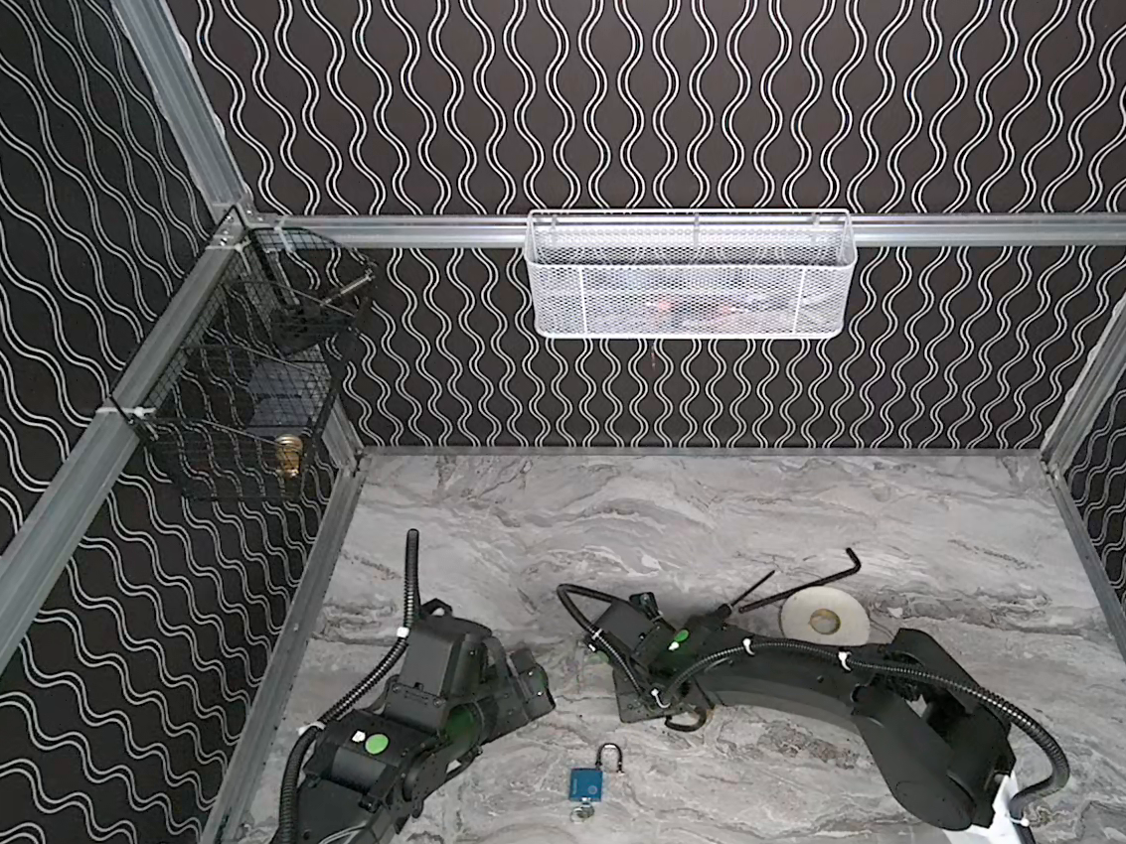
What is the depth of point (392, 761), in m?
0.526
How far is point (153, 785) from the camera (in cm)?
80.2
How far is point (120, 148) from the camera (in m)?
0.751
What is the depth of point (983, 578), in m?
1.068
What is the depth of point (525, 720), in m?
0.698
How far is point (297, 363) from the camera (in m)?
0.939
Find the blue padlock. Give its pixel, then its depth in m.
(585, 784), 0.871 m
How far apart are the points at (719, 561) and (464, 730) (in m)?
0.539
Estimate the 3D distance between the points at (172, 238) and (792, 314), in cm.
71.4
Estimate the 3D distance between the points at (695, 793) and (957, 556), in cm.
52.9
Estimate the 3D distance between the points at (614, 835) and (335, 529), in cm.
64.3
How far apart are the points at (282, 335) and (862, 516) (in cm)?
84.8
